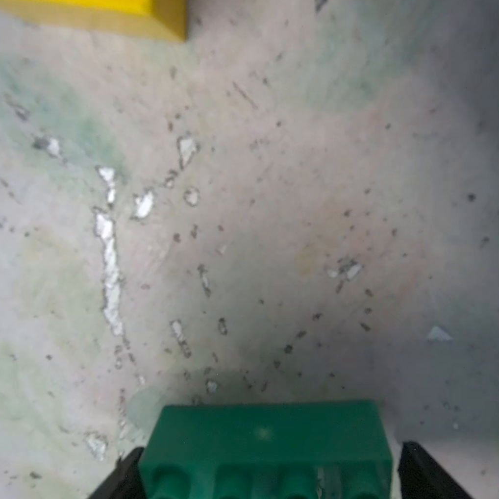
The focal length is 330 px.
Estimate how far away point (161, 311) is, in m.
0.088
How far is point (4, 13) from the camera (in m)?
0.066
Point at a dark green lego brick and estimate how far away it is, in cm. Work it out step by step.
Pixel: (258, 475)
Edges: (142, 477), (390, 477)
Span in pixels = 390 - 142 = 248 px
True span: about 6.1 cm
Depth = focal length * true span / span in pixels = 330 * 6.1 / 248 = 8.1 cm
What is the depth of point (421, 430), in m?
0.098
